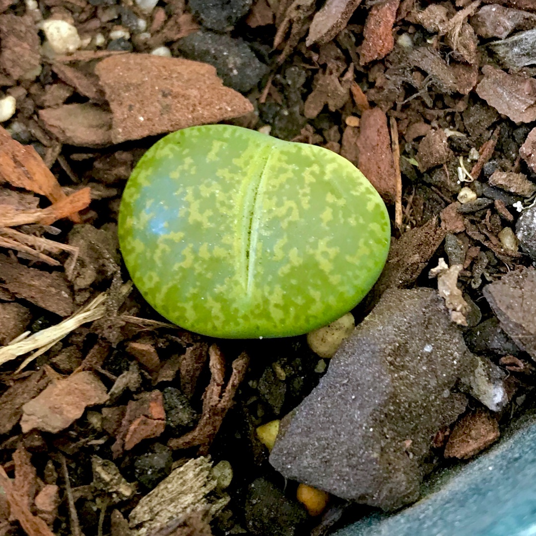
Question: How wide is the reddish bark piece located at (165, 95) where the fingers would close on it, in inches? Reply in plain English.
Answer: The span of the reddish bark piece located at (165, 95) from edge to edge is 0.3 in.

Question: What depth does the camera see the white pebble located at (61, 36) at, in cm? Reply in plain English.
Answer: Measured from the camera, the white pebble located at (61, 36) is 9.2 cm away.

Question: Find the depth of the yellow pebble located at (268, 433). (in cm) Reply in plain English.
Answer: The distance between the lens and the yellow pebble located at (268, 433) is 8.6 cm.

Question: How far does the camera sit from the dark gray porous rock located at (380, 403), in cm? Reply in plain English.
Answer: The dark gray porous rock located at (380, 403) sits 7.7 cm from the camera.

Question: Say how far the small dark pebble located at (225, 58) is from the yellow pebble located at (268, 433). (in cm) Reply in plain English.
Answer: The distance separating the small dark pebble located at (225, 58) and the yellow pebble located at (268, 433) is roughly 4.1 cm.

